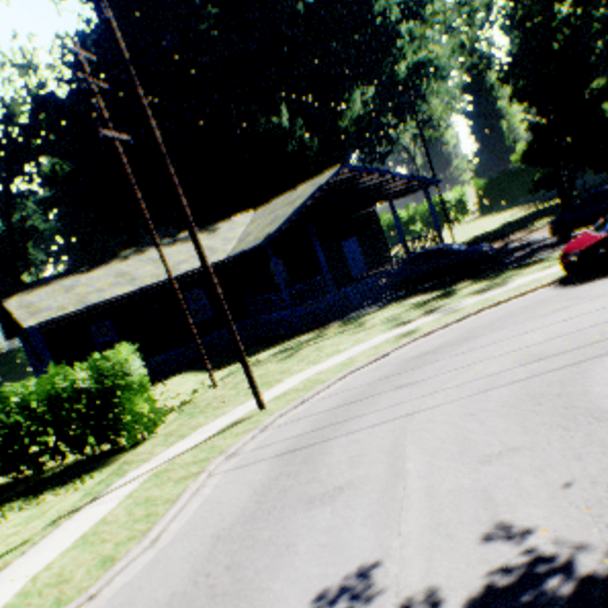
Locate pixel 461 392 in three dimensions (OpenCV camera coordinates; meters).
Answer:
(3.10, 1.75, 12.49)

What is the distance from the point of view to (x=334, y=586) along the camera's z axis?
697 cm

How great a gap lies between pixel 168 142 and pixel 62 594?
40.4 m

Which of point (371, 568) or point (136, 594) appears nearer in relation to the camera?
point (371, 568)

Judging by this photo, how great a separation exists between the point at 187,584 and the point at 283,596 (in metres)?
1.86

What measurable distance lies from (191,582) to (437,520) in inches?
134

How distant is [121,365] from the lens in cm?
1851

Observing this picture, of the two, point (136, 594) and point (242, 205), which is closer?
point (136, 594)

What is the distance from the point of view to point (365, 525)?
8.25 meters

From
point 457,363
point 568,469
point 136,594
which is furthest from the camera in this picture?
point 457,363

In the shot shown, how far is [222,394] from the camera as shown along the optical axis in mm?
21613

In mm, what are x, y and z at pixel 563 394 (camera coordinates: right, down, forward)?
(4265, 1494, 10342)

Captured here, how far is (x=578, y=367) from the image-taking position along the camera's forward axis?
37.4ft

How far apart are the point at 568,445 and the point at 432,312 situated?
46.9 feet

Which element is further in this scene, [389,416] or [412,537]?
[389,416]

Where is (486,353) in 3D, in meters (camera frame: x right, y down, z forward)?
(4.21, 1.18, 14.79)

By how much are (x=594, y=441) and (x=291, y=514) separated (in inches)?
175

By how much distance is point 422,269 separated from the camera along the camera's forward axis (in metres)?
29.9

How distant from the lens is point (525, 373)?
12.2m

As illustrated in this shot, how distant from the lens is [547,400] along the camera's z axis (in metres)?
10.3

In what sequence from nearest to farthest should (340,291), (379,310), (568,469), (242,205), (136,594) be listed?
(568,469) → (136,594) → (379,310) → (340,291) → (242,205)

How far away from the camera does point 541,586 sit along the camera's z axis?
18.5ft

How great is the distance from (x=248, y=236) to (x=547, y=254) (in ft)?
49.7
